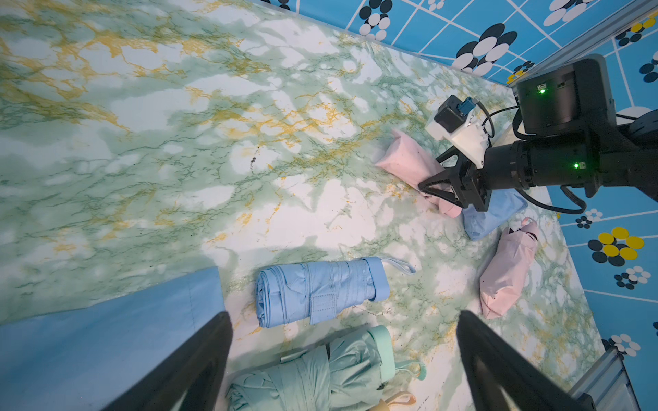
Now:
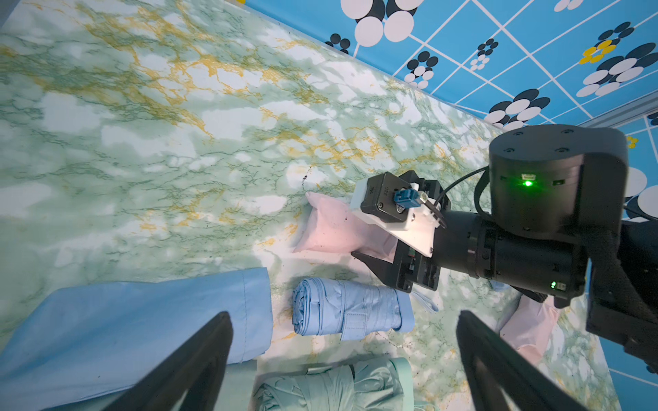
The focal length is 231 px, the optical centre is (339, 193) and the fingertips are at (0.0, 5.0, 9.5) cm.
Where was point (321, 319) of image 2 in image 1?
[284, 308]
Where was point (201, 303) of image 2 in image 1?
[139, 320]
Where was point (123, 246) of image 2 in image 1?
[36, 275]
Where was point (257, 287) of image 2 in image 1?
[206, 290]
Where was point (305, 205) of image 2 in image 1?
[258, 190]
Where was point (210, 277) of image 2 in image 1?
[151, 289]
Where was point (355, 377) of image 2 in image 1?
[330, 357]
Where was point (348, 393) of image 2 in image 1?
[323, 374]
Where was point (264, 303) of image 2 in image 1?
[215, 306]
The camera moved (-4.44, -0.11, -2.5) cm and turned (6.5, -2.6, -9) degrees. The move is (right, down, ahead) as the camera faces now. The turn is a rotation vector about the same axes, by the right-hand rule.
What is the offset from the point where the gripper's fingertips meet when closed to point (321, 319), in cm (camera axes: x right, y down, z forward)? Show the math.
Match in image 1: (284, 308)
Lens distortion: small
Corrected for the turn = (284, 308) rotated by (-6.5, 2.6, 9) degrees = (272, 331)
Parallax in x = 272 - 321 = -49 px
Pixels from centre = 272 - 339 = -67 px
Depth = (focal length * move right - pixels from centre * move ahead) / parallax = (231 * (-4.44) - (-67) * (-2.5)) / (-49) = (-1025.64 - 167.5) / (-49) = -1193.14 / (-49) = 24.3 cm
Right of the camera ≈ -2.0 cm
Down from the camera ≈ 12.4 cm
Offset = (right, down, depth) - fingertips = (-2.0, 12.4, 24.3) - (0.0, 5.0, 9.5) = (-2.0, 7.4, 14.8) cm
Is that point where the fingertips would close? no
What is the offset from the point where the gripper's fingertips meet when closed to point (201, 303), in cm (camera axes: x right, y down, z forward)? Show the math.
Match in image 1: (139, 320)
Lens distortion: small
Corrected for the turn = (139, 320) rotated by (-6.5, 2.6, 9) degrees = (125, 316)
Parallax in x = 125 - 201 = -76 px
Pixels from centre = 125 - 339 = -214 px
Depth = (focal length * move right - pixels from centre * move ahead) / parallax = (231 * (-4.44) - (-214) * (-2.5)) / (-76) = (-1025.64 - 535) / (-76) = -1560.64 / (-76) = 20.5 cm
Right of the camera ≈ -12.4 cm
Down from the camera ≈ 9.2 cm
Offset = (right, down, depth) - fingertips = (-12.4, 9.2, 20.5) - (0.0, 5.0, 9.5) = (-12.4, 4.2, 11.0) cm
Is that point where the fingertips would close? no
